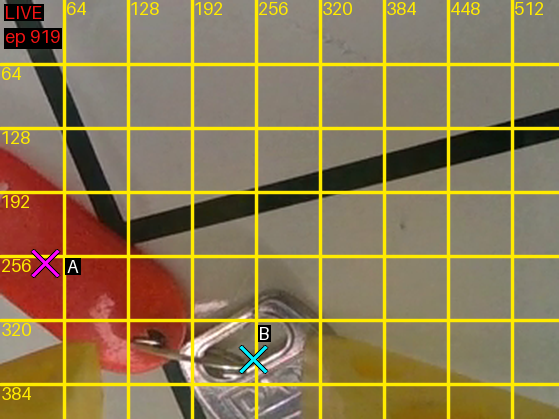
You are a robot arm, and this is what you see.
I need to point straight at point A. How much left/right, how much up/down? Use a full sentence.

The alignment correction needed for point A in the end effector's frame is 0.024 meters left and 0.008 meters up.

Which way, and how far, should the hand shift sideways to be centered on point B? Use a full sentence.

To line the gripper up with point B, it needs to move 0.008 meters right.

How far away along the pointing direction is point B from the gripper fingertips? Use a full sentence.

In the gripper's forward direction, the gap from the tips to point B measures 0.007 meters.

